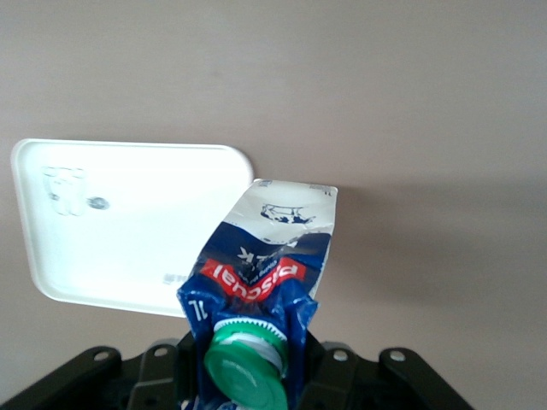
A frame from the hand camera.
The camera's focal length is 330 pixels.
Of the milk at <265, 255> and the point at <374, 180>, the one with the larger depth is the point at <374, 180>.
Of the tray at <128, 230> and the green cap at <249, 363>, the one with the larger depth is the tray.
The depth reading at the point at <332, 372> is one hundred five millimetres.
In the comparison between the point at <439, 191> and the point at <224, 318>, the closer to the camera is the point at <224, 318>.
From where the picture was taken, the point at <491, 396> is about three hundred ninety millimetres away.
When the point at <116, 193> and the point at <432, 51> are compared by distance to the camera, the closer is the point at <432, 51>.
